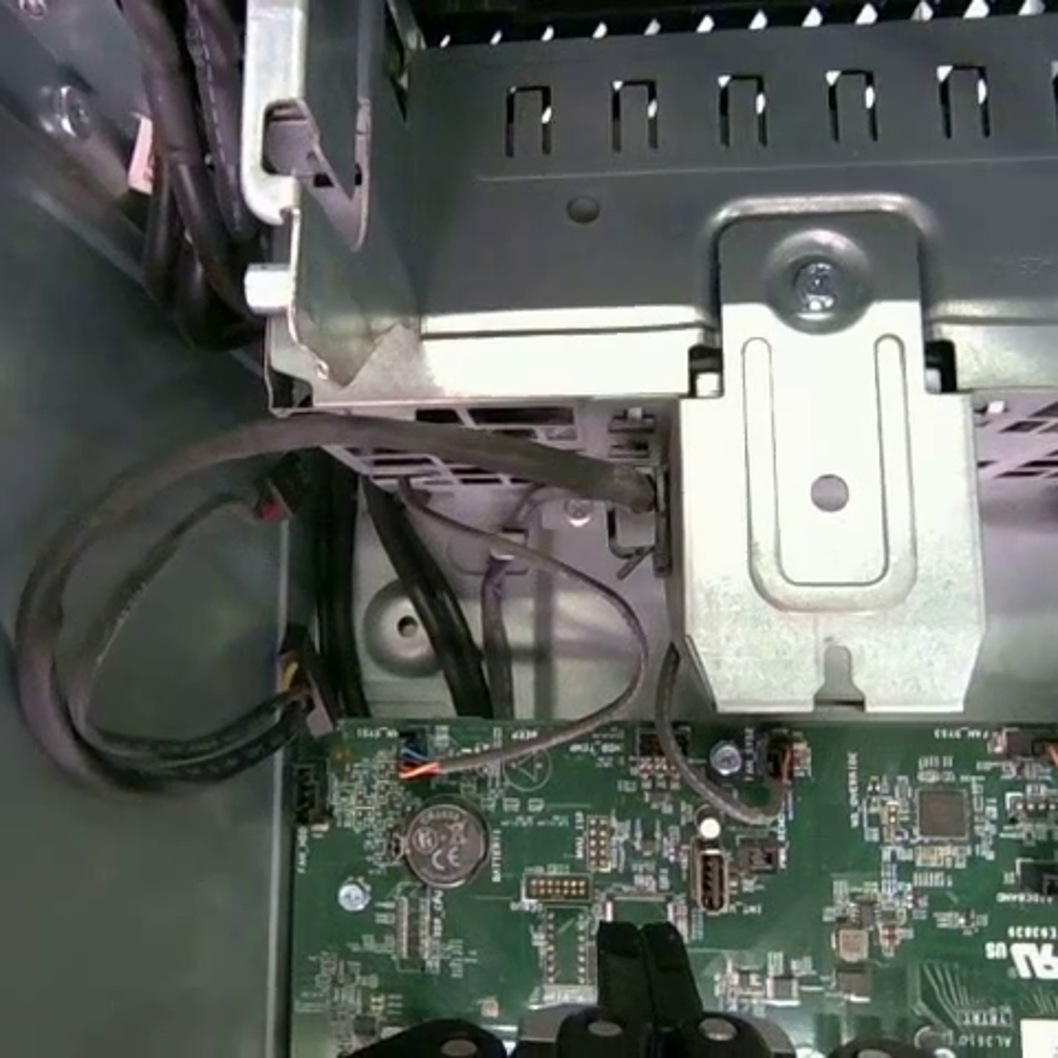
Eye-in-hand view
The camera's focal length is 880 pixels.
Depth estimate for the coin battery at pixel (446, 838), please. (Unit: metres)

Approx. 0.214 metres

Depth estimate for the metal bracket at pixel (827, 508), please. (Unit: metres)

Approx. 0.140 metres

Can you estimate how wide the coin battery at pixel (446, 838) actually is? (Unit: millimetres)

Approx. 22 millimetres

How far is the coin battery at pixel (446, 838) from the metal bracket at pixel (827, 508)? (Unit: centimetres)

Approx. 12.7 centimetres

